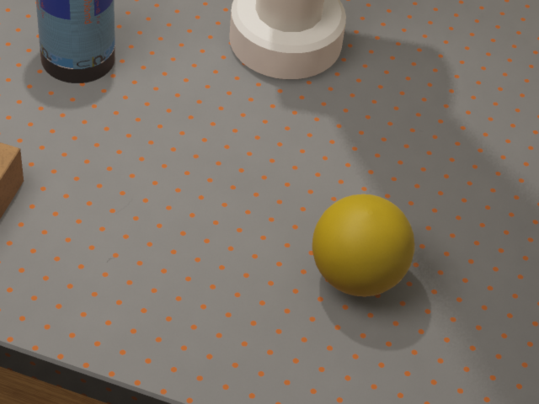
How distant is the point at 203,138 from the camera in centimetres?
94.3

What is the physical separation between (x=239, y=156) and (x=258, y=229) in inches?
2.66

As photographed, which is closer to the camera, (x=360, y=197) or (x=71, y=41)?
(x=360, y=197)

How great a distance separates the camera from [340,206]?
83.2 cm

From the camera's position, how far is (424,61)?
1012mm

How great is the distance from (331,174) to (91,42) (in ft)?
0.65

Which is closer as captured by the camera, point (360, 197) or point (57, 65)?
point (360, 197)

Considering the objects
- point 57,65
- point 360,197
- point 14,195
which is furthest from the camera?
point 57,65

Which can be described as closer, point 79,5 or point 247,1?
point 79,5

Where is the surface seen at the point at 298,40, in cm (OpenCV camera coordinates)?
(2.2, -12.0, 96.6)

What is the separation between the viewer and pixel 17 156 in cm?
87.6

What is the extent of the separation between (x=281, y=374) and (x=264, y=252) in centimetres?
9.8

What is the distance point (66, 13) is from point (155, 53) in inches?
3.92

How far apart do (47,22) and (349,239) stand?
0.929 ft

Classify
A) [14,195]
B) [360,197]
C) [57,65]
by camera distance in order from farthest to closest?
[57,65]
[14,195]
[360,197]

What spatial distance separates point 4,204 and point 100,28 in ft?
0.49

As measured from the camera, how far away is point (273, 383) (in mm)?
813

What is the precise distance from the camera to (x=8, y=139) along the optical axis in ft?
3.04

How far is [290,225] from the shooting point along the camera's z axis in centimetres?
89.6

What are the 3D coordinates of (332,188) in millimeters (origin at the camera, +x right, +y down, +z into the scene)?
(44, -9, 921)

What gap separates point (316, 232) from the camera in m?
0.84

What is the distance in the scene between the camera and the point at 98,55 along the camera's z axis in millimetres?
956

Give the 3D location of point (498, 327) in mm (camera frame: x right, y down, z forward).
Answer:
(150, 83, 853)
